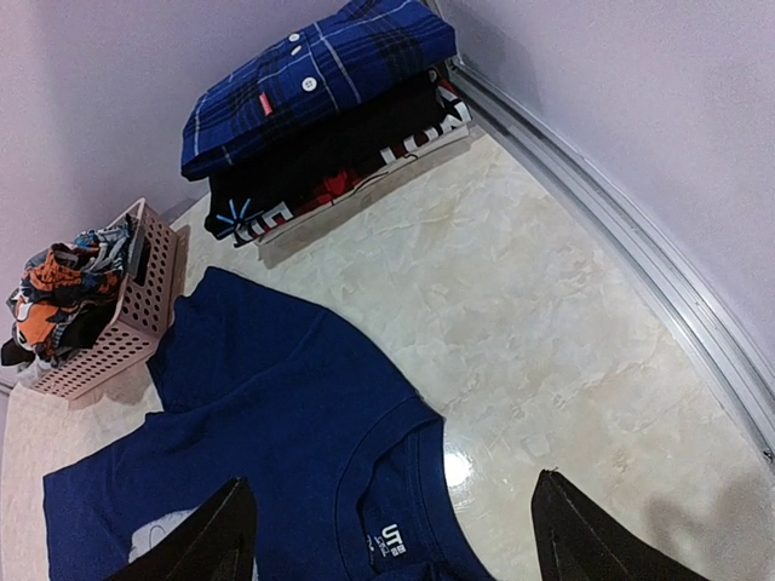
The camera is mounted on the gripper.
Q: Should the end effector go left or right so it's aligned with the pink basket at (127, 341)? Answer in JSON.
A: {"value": "left"}
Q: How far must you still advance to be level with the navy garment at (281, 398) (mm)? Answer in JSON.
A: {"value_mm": 202}
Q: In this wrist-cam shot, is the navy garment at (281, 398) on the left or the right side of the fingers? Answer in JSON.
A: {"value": "left"}
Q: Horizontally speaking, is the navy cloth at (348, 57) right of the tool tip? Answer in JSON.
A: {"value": false}
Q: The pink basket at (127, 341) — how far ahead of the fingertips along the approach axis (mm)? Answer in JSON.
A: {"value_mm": 293}
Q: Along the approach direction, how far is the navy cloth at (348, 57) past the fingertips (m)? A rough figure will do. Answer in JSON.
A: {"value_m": 0.31}
